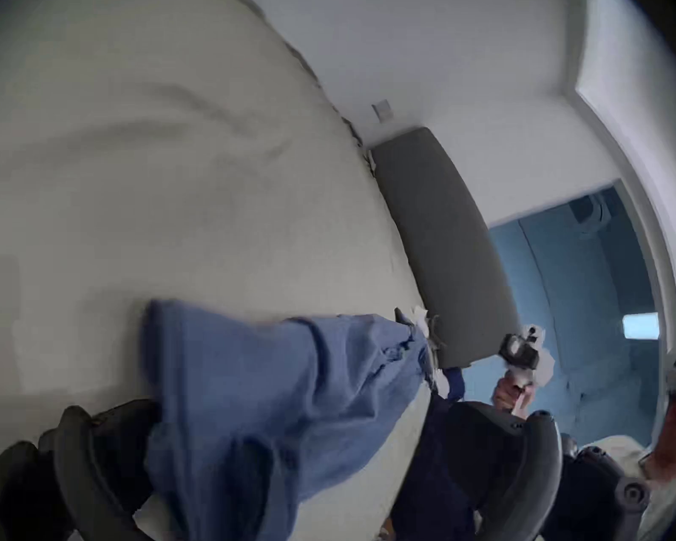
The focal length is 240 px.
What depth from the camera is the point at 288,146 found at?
30.3 cm

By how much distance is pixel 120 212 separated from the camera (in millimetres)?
77

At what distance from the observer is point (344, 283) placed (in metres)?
0.326

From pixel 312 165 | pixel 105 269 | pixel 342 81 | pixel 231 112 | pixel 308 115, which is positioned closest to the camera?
pixel 105 269

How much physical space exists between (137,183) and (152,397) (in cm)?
10.1

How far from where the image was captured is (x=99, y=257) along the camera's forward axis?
0.209 ft

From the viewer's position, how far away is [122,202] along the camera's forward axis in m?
0.078

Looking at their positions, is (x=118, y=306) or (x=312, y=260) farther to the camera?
(x=312, y=260)

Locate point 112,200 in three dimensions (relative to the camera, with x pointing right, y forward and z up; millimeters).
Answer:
(-99, 73, 34)

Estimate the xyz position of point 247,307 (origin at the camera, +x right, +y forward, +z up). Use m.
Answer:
(-0.056, 0.142, -0.023)

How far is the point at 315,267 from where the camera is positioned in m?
0.259

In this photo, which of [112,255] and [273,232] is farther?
[273,232]

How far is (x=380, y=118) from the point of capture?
132.8cm

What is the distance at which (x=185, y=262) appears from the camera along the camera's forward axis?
107mm

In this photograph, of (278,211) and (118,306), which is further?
(278,211)

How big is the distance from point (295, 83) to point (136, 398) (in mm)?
750

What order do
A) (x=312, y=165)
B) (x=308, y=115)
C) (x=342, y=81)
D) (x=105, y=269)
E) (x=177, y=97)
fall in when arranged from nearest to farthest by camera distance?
(x=105, y=269), (x=177, y=97), (x=312, y=165), (x=308, y=115), (x=342, y=81)

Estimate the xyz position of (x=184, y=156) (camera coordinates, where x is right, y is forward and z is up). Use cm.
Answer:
(-9.6, 12.3, 7.6)

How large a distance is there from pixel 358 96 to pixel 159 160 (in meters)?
1.445

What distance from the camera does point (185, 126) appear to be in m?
0.128

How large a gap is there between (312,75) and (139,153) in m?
1.348

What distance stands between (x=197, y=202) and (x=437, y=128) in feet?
5.708

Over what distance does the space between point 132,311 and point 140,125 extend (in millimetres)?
109
